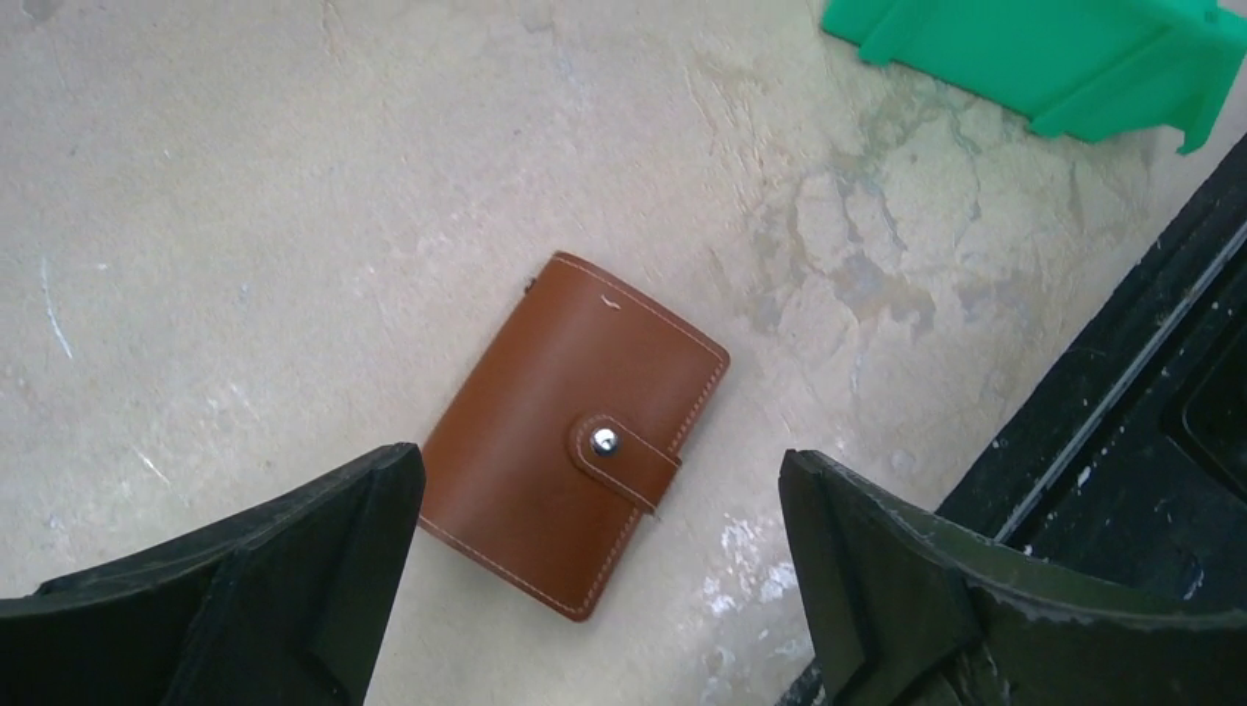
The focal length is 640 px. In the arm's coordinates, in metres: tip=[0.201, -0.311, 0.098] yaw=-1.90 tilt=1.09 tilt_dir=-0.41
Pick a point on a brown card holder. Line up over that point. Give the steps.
Brown card holder: pixel (556, 440)
Going straight down, the gripper lands at: (581, 474)
Offset right in the picture ≈ -0.008 m
Offset up in the picture ≈ 0.012 m
Picture right, in the arm's axes = (cos(yaw), sin(yaw)) = (cos(-1.90), sin(-1.90)) = (-0.323, -0.946)
Picture up, in the arm's axes = (-sin(yaw), cos(yaw)) = (0.946, -0.323)
Move = offset right × picture right + offset up × picture up = -0.008 × (-0.323, -0.946) + 0.012 × (0.946, -0.323) = (0.014, 0.004) m
Goal = tip + move = (0.201, -0.311) + (0.014, 0.004) = (0.215, -0.307) m
Length of the move = √(0.014² + 0.004²) = 0.015 m
Lined up before moving (within 0.02 m)? 0.015 < 0.02, so yes
